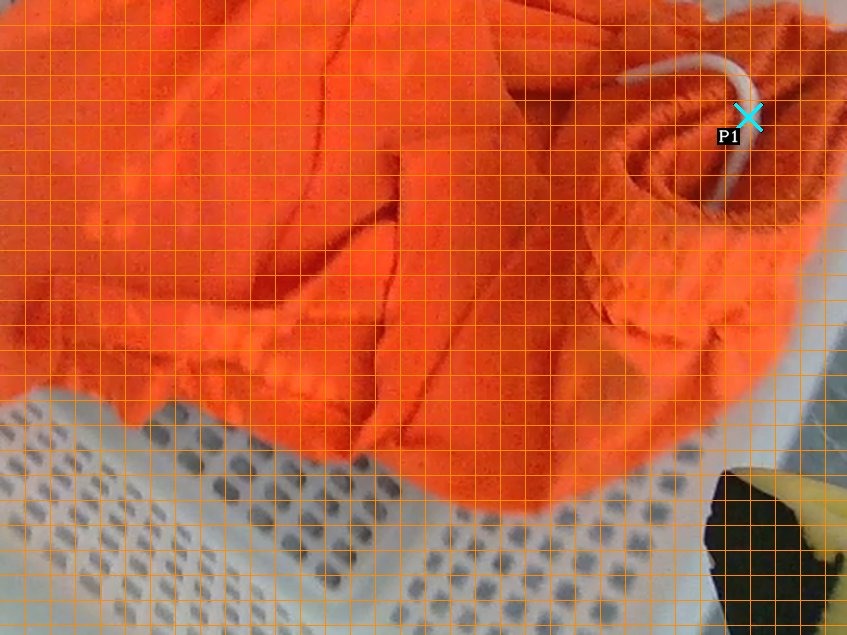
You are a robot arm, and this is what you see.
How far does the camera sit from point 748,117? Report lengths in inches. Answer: 8.9
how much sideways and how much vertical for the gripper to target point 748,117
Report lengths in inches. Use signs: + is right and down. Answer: (4.9, -0.1)
